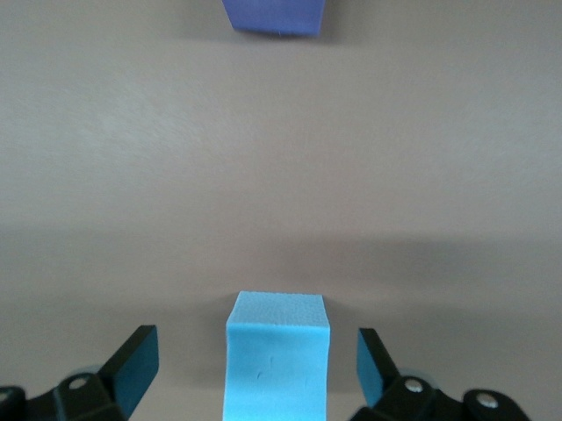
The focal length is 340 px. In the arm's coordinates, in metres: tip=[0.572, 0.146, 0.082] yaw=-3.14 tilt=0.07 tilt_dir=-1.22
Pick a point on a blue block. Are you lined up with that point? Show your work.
Blue block: at (277, 332)
Going straight down, the gripper lands at: (268, 296)
Gap right in the image ≈ 0.007 m
Gap up in the image ≈ -0.010 m
Image right, in the arm's axes = (cos(yaw), sin(yaw)) = (cos(-3.14), sin(-3.14)) = (-1.000, -0.002)
Image up, in the arm's axes = (-sin(yaw), cos(yaw)) = (0.002, -1.000)
Move = gap right × image right + gap up × image up = 0.007 × (-1.000, -0.002) + (-0.010) × (0.002, -1.000) = (-0.007, 0.010) m
Target = tip + move = (0.572, 0.146) + (-0.007, 0.010) = (0.565, 0.156) m
Distance to move = √((-0.007)² + 0.010²) = 0.012 m
Lined up (within 0.02 m)? 0.012 < 0.02, so yes
